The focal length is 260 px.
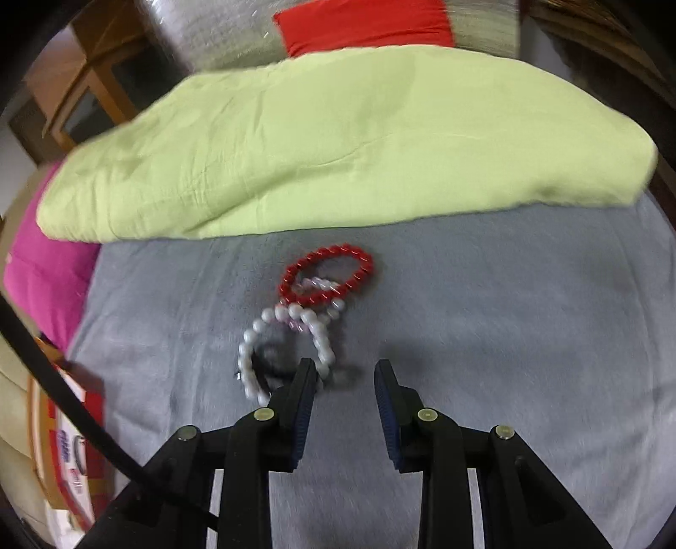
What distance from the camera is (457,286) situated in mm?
165

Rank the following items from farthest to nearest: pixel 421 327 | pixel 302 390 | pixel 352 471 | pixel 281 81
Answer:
pixel 281 81 → pixel 421 327 → pixel 352 471 → pixel 302 390

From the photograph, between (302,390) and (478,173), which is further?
(478,173)

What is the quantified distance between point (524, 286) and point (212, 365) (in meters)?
0.243

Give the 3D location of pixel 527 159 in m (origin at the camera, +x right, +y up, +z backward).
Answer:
(0.147, 0.109, -0.144)

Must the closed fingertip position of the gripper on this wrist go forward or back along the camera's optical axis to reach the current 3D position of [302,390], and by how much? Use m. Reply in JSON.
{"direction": "back", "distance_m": 0.032}

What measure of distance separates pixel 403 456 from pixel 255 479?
4.4 cm

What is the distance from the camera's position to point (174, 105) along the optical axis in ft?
0.942

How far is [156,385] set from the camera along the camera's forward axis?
18.8cm

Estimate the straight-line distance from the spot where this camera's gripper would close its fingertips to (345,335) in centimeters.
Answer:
4.1

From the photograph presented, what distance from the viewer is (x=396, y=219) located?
0.198m

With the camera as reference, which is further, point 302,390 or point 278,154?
point 278,154

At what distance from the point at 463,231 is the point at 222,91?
0.367 meters

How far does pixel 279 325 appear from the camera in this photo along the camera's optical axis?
0.603ft

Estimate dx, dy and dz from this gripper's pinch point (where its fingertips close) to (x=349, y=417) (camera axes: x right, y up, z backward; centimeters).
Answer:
(0.3, -3.6, -1.6)

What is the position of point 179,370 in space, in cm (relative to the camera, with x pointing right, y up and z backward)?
(-14.3, -6.4, -18.9)

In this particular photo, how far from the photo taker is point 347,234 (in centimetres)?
20.7

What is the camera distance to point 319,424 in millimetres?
147

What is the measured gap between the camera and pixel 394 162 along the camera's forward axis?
18.6 cm

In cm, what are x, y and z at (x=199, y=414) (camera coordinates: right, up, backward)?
(-11.3, -9.3, -16.8)

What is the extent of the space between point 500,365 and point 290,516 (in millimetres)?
167

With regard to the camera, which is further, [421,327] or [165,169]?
[165,169]

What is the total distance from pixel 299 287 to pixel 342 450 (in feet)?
0.372

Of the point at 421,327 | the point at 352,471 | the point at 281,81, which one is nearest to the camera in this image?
the point at 352,471

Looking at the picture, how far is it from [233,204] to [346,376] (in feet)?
0.587

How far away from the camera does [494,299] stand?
15.4cm

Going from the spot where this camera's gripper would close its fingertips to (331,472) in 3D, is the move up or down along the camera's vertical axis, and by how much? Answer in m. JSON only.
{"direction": "down", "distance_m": 0.070}
